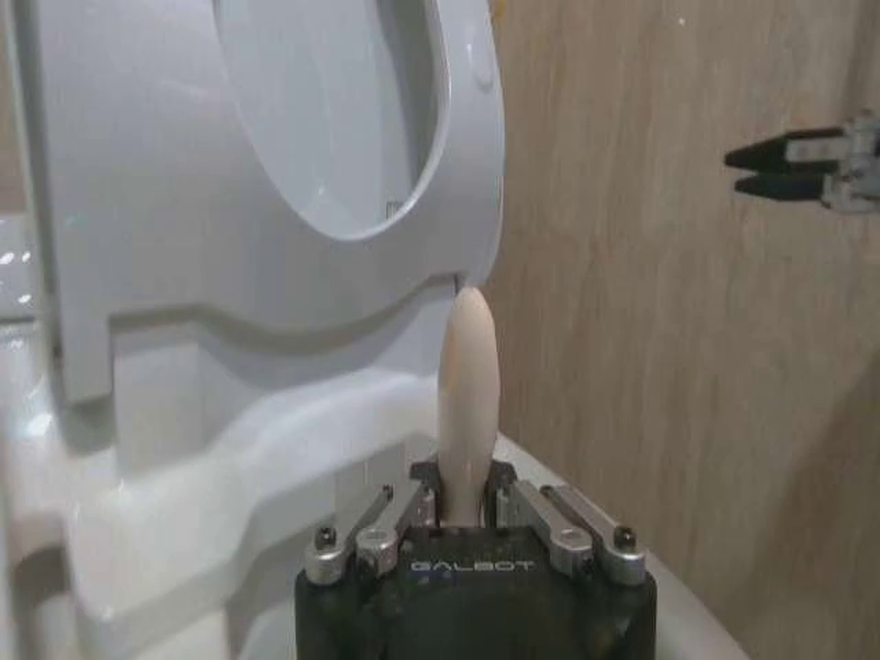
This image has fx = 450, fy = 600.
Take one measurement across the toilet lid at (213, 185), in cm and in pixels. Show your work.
True size ≈ 36.5 cm
Edges: (35, 203), (503, 156)
Size in the image = √((503 − 35)² + (203 − 156)²) = 470 px
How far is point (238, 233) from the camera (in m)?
0.300
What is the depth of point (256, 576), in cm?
33.6
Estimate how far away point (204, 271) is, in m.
0.297
